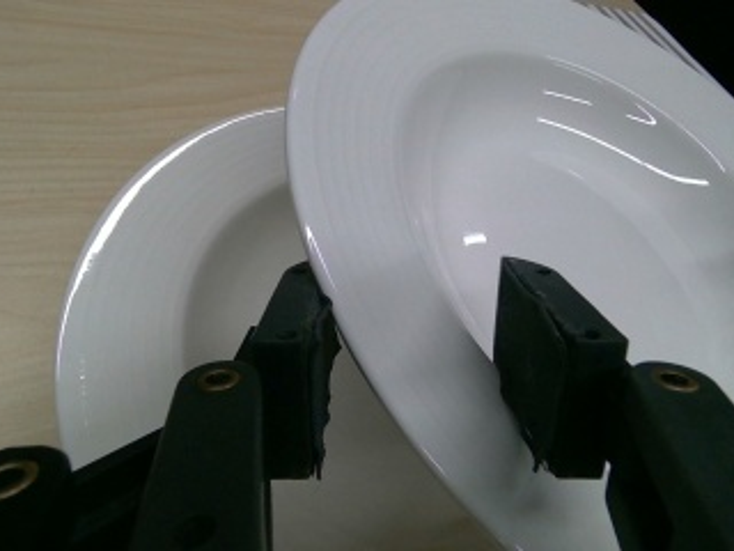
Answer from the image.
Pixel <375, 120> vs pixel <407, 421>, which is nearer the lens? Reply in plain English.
Comparing how far pixel <375, 120> and pixel <407, 421> are from the camera, the nearer is pixel <407, 421>.
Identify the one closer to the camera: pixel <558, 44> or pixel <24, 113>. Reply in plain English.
From the camera's viewpoint, the closer of pixel <558, 44> and pixel <24, 113> is pixel <558, 44>.
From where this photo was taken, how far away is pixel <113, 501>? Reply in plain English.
Pixel <113, 501> lies at roughly 0.064 m from the camera.
